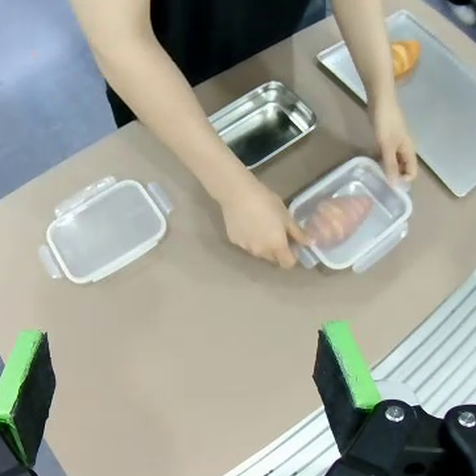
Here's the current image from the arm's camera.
(1) vertically in the picture, does the container at pixel (112, 222) go down or up to reach the tray at pixel (467, 127)? Format: JSON
Solution: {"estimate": "up"}
(2) left or right: which way must the container at pixel (112, 222) shift to be centred horizontally in the frame? Format: JSON
Solution: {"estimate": "right"}
(3) Toward which side of the frame must the tray at pixel (467, 127) be moved to get to the container at pixel (112, 222)? Say left or right. Format: JSON
Solution: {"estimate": "left"}
